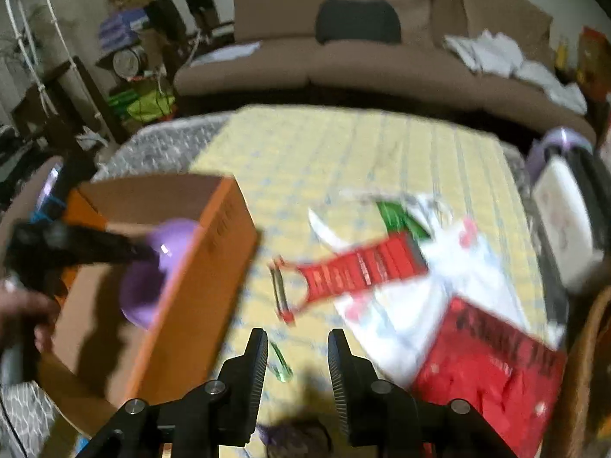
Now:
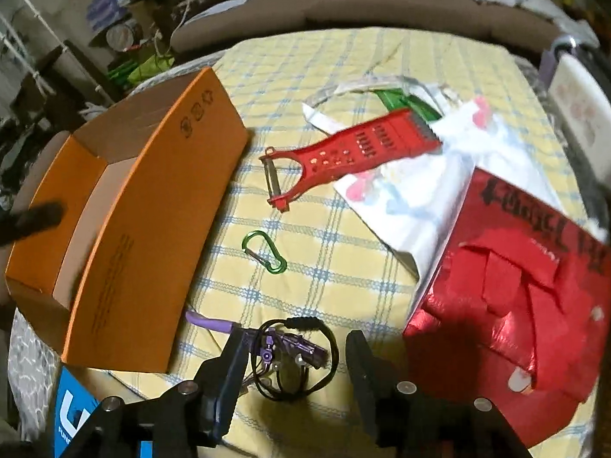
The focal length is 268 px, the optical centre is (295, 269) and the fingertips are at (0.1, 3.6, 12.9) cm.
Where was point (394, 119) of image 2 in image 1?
[392, 244]
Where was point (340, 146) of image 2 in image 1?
[342, 267]
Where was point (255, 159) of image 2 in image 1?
[262, 263]
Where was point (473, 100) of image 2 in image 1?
[462, 221]
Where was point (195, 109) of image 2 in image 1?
[218, 225]
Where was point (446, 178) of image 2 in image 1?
[429, 305]
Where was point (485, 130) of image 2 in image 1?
[468, 249]
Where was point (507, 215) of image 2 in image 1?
[474, 340]
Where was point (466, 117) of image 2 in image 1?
[453, 239]
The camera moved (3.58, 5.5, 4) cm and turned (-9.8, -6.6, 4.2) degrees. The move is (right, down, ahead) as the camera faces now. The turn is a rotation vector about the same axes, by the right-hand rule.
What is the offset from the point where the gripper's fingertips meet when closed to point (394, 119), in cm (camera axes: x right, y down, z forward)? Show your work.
Match in image 1: (392, 244)
Lens distortion: too large to triangulate
Depth by eye: about 20.2 cm
Right of the camera: about 9.0 cm
Down from the camera: about -13.5 cm
From the fingertips = (right, down, depth) - fingertips = (9.0, -13.5, 20.2) - (0.1, 3.6, 12.9) = (8.9, -17.1, 7.3) cm
Between the fingers? no
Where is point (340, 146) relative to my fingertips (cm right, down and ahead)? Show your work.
Match in image 1: (342, 267)
Lens distortion: too large to triangulate
Depth by eye: about 21.5 cm
Right of the camera: about 4.0 cm
Down from the camera: about -10.9 cm
From the fingertips = (right, down, depth) - fingertips = (4.0, -10.9, 21.5) - (0.1, 3.6, 12.9) = (3.9, -14.5, 8.6) cm
Between the fingers? no
